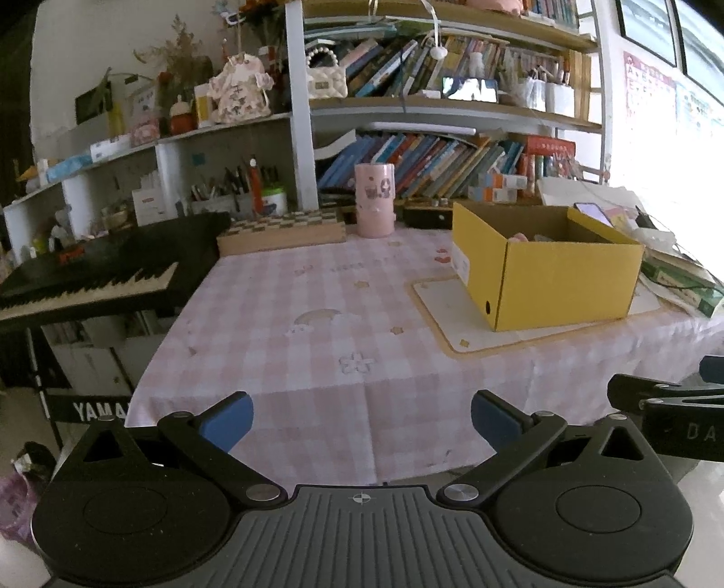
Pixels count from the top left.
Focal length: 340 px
**Question:** Which is closer to the camera if you compare point <600, 225> and point <157, 87>?
**Answer:** point <600, 225>

**Question:** Give me the depth of point <278, 283>.
**Answer:** 56.2 cm

**Question:** Report the depth value at point <429, 358>.
**Answer:** 37.0 cm

**Question:** What depth does the camera see point <121, 211> at?
**Answer:** 88.5 cm

**Question:** What is the depth value of point <400, 314>?
**Answer:** 45.4 cm

**Question:** what is distance of point <444, 248> to the camera
**Answer:** 67.6 cm

